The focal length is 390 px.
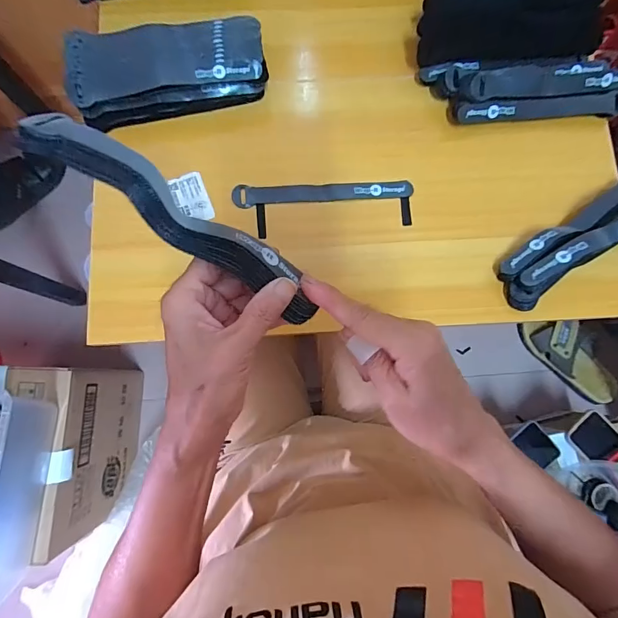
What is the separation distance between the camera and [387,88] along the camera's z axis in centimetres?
46.6

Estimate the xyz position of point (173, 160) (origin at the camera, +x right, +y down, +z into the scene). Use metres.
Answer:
(-0.167, -0.182, 0.481)

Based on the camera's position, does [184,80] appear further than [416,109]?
No

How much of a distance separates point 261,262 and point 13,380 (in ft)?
1.88

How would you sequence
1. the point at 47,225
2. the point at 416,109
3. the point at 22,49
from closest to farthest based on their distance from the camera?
the point at 416,109 → the point at 22,49 → the point at 47,225

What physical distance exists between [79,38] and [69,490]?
0.62 meters

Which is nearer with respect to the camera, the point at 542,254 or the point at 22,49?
the point at 542,254

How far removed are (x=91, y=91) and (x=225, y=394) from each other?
378 mm

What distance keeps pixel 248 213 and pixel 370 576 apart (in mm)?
349

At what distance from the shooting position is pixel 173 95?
1.379 ft

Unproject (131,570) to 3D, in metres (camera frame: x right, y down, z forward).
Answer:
(-0.116, 0.171, 0.257)

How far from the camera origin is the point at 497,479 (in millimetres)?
238

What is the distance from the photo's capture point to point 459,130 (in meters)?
0.47

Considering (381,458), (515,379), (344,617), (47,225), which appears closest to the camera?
(344,617)

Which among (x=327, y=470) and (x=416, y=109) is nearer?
(x=327, y=470)

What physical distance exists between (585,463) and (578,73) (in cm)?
63.4

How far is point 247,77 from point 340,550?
17.73 inches

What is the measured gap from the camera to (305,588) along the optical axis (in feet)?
0.68

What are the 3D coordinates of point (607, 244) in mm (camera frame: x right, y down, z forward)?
(300, -65, 394)

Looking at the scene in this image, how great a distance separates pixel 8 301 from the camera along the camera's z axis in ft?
3.01

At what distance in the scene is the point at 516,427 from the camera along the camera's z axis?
0.74m

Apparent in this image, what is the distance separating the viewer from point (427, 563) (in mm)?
220

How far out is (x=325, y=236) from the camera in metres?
0.43
